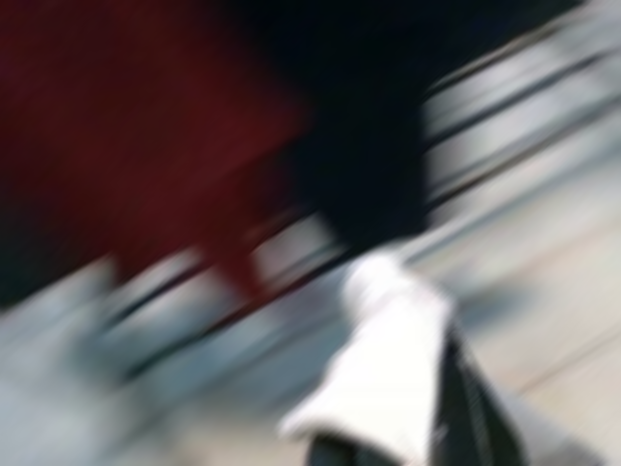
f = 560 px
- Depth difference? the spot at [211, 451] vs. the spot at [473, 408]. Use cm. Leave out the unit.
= 75.5
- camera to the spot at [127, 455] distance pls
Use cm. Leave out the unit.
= 86.2
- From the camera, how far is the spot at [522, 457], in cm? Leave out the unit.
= 6.7
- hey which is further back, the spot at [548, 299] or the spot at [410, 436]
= spot at [548, 299]
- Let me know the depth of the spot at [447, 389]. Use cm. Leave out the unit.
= 7.7
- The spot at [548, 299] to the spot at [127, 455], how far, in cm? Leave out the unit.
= 68.6
